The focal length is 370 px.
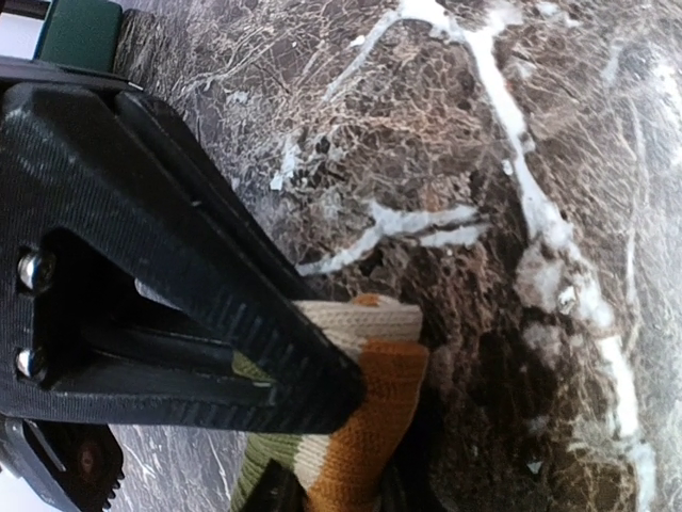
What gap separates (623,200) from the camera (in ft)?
0.192

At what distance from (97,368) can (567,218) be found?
0.339 ft

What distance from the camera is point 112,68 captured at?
28.3 centimetres

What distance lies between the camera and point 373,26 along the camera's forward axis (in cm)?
9.7

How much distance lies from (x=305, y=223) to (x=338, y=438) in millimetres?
67

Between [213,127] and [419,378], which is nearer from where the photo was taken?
[419,378]

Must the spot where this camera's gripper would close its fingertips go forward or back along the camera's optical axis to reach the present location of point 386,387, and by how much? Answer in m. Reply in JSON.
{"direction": "back", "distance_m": 0.022}

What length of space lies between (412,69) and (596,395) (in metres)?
0.093

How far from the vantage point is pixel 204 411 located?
0.206ft

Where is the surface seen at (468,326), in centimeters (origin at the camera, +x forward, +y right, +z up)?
(8.2, 3.2, -1.6)

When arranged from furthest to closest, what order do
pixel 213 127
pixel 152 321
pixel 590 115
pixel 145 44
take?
pixel 145 44 → pixel 213 127 → pixel 152 321 → pixel 590 115

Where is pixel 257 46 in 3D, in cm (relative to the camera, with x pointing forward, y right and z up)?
(13.3, -3.1, 8.8)

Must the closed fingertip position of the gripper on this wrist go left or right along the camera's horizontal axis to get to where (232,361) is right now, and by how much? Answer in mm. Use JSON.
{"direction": "left", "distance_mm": 23}

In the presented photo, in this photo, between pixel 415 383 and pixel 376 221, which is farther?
pixel 376 221

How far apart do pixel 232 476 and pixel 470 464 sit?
11.7 centimetres

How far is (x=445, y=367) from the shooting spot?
85 mm

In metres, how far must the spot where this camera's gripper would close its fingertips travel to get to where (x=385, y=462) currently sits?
0.022

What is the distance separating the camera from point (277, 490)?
6.2cm

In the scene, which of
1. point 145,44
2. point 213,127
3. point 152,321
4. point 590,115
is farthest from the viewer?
point 145,44

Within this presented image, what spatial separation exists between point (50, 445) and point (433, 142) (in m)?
0.134

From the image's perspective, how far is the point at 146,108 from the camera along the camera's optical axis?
7.1 centimetres

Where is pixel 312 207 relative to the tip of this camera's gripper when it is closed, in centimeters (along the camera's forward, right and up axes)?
(2.2, -0.8, 6.7)

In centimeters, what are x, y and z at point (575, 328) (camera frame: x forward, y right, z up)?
(6.5, 5.2, -1.5)

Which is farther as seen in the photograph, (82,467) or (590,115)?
(82,467)

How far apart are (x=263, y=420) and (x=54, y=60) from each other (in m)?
0.354

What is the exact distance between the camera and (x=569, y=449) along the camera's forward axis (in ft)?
0.209

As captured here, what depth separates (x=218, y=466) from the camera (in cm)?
15.4
